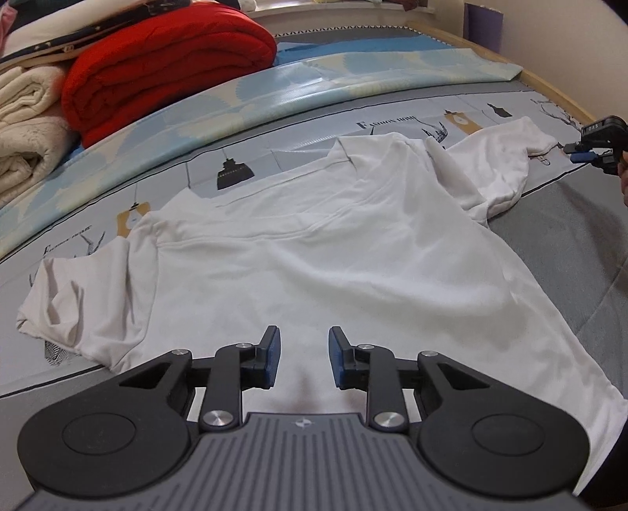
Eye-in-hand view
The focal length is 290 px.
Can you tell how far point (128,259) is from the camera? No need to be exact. ~30 centimeters.
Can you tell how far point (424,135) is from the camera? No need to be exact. ~42 centimeters.
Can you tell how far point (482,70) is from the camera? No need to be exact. ~63 centimeters.
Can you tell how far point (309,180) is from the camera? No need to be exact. ~37 centimeters.
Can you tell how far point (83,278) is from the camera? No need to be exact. ~31 centimeters.
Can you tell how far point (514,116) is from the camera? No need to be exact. ~48 centimeters.
